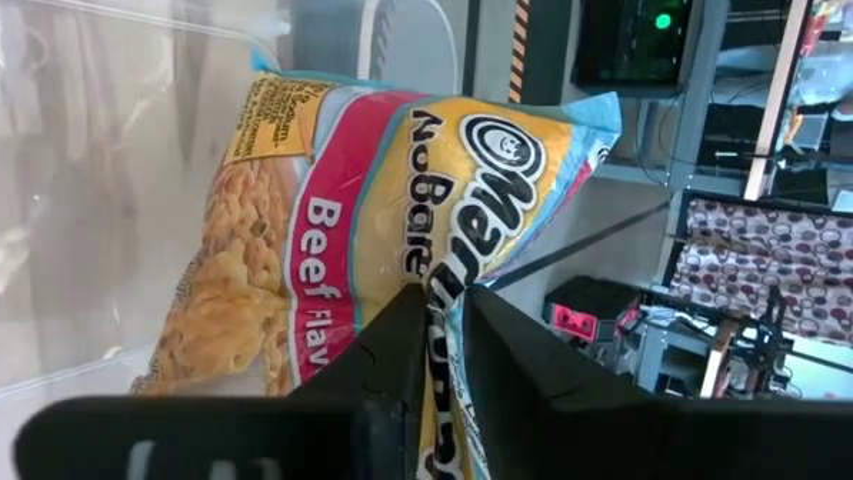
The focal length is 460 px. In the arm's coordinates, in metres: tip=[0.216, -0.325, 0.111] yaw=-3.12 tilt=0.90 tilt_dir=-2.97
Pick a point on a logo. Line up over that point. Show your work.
Logo: pixel (436, 276)
Spot straight below the gripper: (195, 229)
Gap right in the image: about -0.003 m
Gap up in the image: about 0.008 m (measured parallel to the ground, though from here the point appears below the landing spot)
Image right, in the arm's axes = (cos(yaw), sin(yaw)) = (cos(-3.12), sin(-3.12)) = (-1.000, -0.022)
Image up, in the arm's axes = (-sin(yaw), cos(yaw)) = (0.022, -1.000)
Move = gap right * image right + gap up * image up = -0.003 * (-1.000, -0.022) + 0.008 * (0.022, -1.000) = (0.003, -0.008) m
Goal = tip + move = (0.216, -0.325) + (0.003, -0.008) = (0.219, -0.333) m
Distance to move = sqrt(0.003^2 + (-0.008)^2) = 0.009 m
Already lined up (within 0.02 m)? 0.009 < 0.02, so yes
